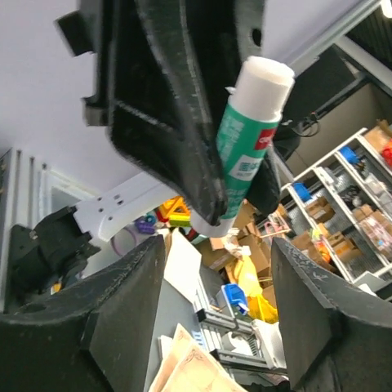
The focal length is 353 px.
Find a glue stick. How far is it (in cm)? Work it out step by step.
Pixel: (244, 135)
Endpoints: (217, 139), (264, 156)
Apparent size = √((264 − 217)² + (156 − 139)²) = 50 px
Physical size ≈ 1.9 cm
Distance from the camera = focal length × physical size ÷ apparent size = 353 × 1.9 ÷ 50 = 13.4 cm
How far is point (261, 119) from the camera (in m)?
0.122
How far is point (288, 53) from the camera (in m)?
0.800
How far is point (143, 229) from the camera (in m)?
0.942
